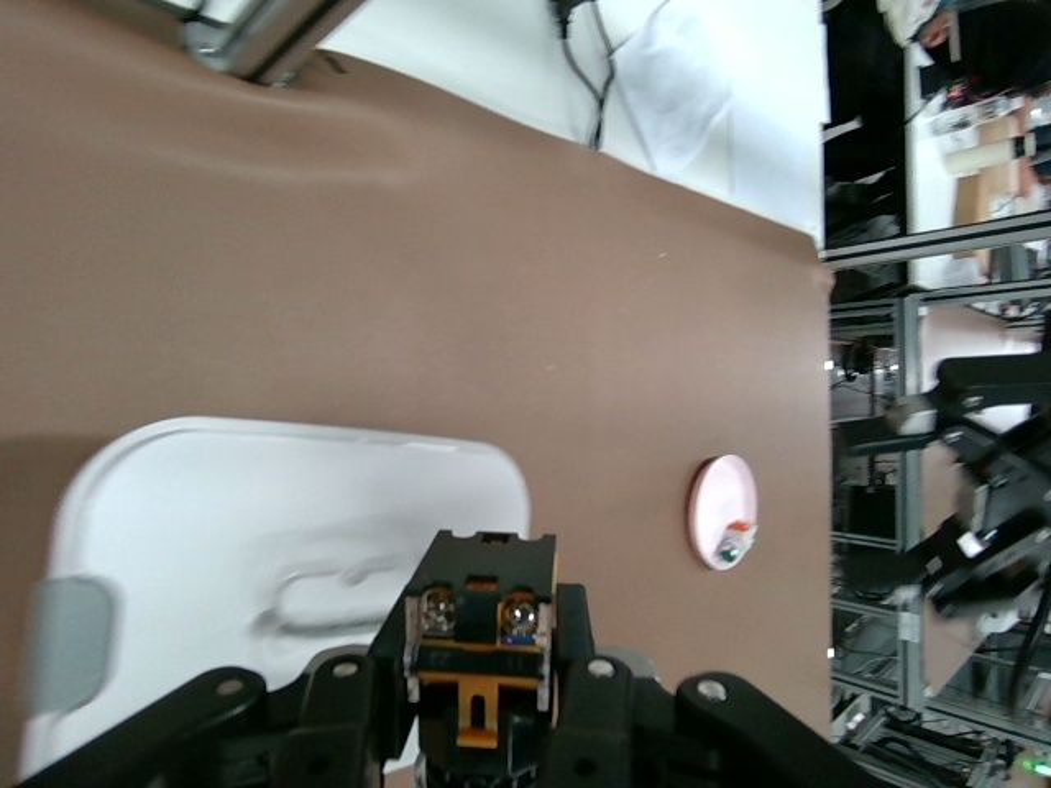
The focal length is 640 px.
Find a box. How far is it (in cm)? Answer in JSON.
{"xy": [247, 544], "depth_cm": 37.5}
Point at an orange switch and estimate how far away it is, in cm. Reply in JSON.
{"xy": [478, 655], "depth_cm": 12.3}
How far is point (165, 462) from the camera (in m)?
0.34
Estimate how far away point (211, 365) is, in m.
0.51
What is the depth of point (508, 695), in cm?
12.6
